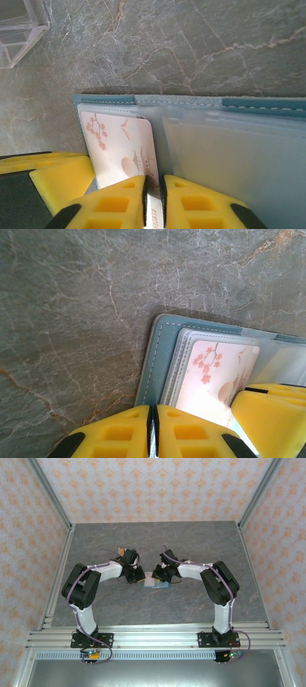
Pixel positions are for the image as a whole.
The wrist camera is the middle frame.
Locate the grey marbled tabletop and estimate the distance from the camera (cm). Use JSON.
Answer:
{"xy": [72, 324], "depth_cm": 6.6}

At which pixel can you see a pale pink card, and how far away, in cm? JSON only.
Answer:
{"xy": [215, 372], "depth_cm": 10.0}

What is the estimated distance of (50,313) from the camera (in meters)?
0.062

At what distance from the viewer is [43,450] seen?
7.6 cm

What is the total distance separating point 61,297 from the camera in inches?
2.43

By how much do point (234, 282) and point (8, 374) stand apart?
0.353 feet

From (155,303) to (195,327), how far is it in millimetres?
24

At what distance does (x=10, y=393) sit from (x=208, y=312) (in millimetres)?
90

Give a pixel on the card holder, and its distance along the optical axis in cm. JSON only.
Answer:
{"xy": [160, 357], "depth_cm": 8.5}

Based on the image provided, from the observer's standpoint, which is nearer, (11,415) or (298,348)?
(11,415)

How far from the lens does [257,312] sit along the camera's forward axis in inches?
4.64

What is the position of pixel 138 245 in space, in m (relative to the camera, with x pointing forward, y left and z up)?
(0.069, 0.005, 0.036)

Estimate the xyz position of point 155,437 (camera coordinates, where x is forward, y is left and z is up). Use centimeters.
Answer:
(9.1, -0.2, -4.5)

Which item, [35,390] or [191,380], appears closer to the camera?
[35,390]

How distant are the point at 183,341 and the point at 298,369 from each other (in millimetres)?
143

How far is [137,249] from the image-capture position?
0.069 metres

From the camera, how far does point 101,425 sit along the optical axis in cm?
6.9

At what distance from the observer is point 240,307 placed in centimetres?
10.8

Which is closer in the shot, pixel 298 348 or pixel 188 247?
pixel 188 247

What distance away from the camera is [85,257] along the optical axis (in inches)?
2.41
